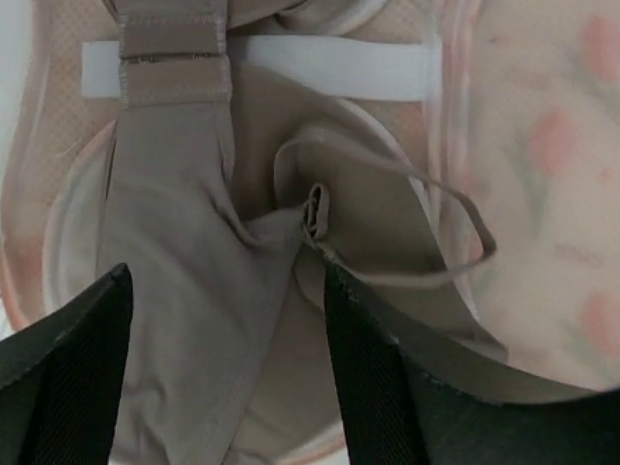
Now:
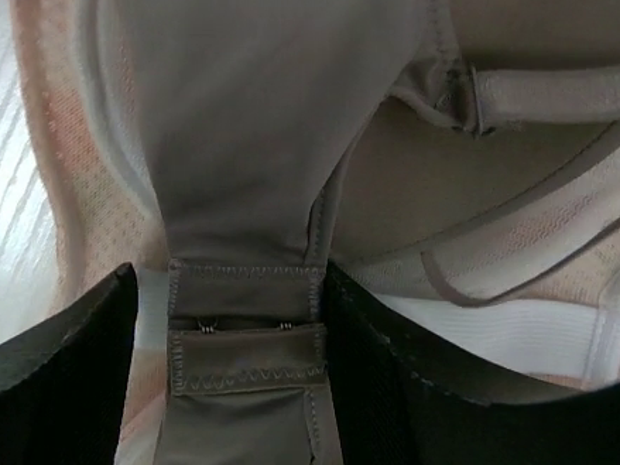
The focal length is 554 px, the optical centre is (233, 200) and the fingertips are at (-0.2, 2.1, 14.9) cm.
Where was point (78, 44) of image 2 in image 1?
out of view
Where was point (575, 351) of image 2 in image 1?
[408, 75]
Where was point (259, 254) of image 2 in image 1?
[177, 6]
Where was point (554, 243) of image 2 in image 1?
out of view
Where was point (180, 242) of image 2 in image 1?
[123, 2]
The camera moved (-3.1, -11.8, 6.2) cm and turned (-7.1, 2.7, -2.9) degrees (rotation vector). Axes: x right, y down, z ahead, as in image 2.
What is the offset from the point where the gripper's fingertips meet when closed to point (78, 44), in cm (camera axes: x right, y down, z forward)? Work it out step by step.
Match in image 1: out of view, so can't triangulate
Depth ≈ 13.8 cm
Right of the camera = (x - centre x) * depth / focal length = (78 - 233) * 13.8 / 554 = -3.9 cm
Down from the camera = (y - centre y) * depth / focal length = (44 - 200) * 13.8 / 554 = -3.9 cm
From the fingertips = (right, down, depth) - fingertips = (-3.9, -3.9, 13.8) - (-0.2, 2.1, 14.9) = (-3.7, -6.0, -1.1) cm
Would the fingertips close on that exact spot? no
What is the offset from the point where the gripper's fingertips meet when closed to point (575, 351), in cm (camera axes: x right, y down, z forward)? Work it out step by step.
Match in image 1: (408, 75)
Lens distortion: small
With the camera's turn undone = (408, 75) rotated by (7.1, -2.7, 2.9) degrees = (393, 11)
Disparity in y = 11 - 351 = -340 px
Pixels from centre = 11 - 200 = -189 px
Depth = (focal length * move down - pixels from centre * move ahead) / disparity = (554 * (-11.8) - (-189) * 6.2) / (-340) = (-6537.2 - (-1171.8)) / (-340) = -5365.4 / (-340) = 15.8 cm
Right of the camera = (x - centre x) * depth / focal length = (575 - 233) * 15.8 / 554 = 9.8 cm
Down from the camera = (y - centre y) * depth / focal length = (351 - 200) * 15.8 / 554 = 4.3 cm
From the fingertips = (right, down, depth) - fingertips = (9.8, 4.3, 15.8) - (-0.2, 2.1, 14.9) = (10.0, 2.2, 0.9) cm
Would the fingertips close on that exact spot? no
